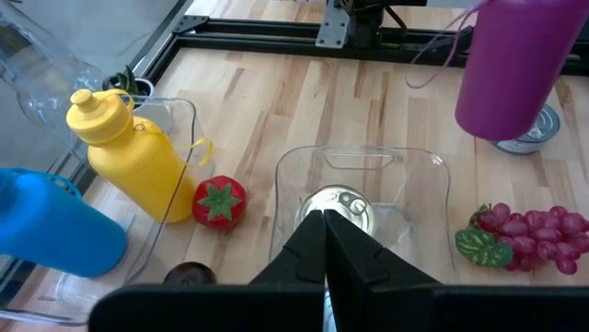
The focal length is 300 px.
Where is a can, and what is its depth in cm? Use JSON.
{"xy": [340, 198], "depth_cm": 34.4}
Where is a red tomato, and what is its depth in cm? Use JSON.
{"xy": [219, 202], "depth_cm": 34.4}
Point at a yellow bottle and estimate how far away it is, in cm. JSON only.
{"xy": [133, 157], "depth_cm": 28.5}
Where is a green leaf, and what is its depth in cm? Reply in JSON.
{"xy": [490, 254], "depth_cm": 30.5}
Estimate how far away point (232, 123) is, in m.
0.48
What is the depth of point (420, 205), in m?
0.38
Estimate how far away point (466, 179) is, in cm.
39.4
